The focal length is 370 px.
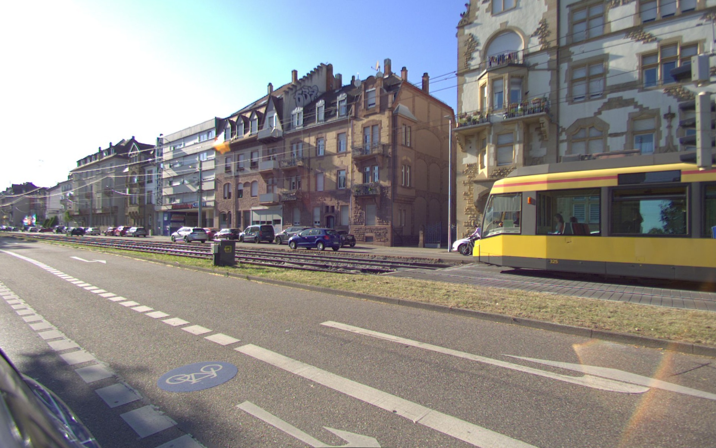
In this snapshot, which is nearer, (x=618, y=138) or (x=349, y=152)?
(x=618, y=138)

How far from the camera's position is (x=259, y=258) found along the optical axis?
62.1ft

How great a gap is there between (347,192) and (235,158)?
65.0 feet

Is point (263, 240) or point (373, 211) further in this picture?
point (263, 240)

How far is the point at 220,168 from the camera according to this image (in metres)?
49.6

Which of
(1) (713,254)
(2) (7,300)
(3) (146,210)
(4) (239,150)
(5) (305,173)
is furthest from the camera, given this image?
(3) (146,210)

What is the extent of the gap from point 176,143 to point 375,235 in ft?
137

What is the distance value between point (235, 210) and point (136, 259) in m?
31.3

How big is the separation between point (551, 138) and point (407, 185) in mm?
12572

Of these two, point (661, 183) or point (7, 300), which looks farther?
point (661, 183)

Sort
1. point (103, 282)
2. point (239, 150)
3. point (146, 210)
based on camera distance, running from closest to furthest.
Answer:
point (103, 282), point (239, 150), point (146, 210)

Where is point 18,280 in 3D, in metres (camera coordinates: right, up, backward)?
(-9.60, -1.60, -10.69)

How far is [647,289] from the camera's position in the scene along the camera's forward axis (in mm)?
8656

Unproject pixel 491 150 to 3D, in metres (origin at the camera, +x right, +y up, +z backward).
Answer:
(9.25, 4.70, -24.80)

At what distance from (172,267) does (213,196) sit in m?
39.9

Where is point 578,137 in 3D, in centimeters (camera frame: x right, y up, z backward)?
(1387, 506, -2281)

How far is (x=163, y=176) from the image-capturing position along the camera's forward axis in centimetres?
6080

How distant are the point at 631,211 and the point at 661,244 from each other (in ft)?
3.23

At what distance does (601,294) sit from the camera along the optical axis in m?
7.98

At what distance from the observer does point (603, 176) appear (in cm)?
981

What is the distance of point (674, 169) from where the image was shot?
8890 mm

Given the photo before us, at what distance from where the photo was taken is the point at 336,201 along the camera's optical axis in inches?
1408

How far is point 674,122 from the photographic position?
19835mm
